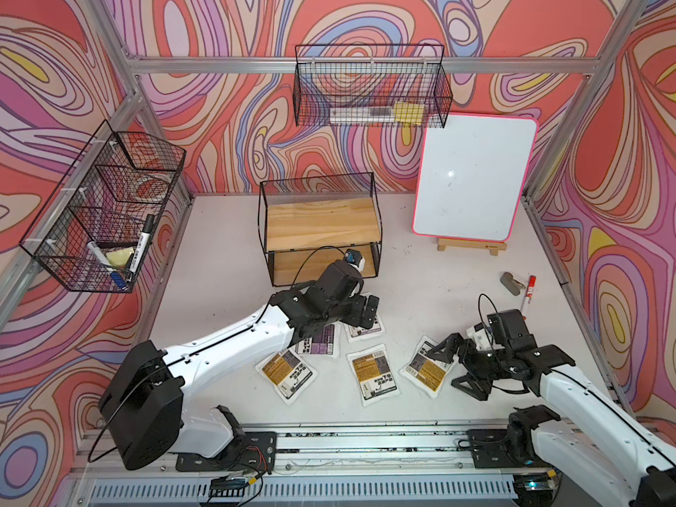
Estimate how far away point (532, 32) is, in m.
0.889
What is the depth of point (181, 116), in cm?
103.5
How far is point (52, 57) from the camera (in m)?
0.698
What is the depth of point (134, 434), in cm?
40.5
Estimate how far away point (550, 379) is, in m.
0.567
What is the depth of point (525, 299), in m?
0.970
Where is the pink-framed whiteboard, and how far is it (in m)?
(474, 170), 0.958 m
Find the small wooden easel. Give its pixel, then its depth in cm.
(493, 247), 103.0 cm
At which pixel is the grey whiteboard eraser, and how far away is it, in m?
(507, 278), 1.001 m
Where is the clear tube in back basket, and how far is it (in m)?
(345, 114), 0.831 m
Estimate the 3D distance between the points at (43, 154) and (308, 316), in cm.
58.4
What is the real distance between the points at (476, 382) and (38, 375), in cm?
83.7
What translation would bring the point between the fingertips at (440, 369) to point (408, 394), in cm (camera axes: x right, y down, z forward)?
-7.2, 5.9, 0.8
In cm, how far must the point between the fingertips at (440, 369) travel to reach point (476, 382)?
9.9
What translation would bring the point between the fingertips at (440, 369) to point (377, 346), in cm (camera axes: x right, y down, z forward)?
-13.7, -3.0, 7.2
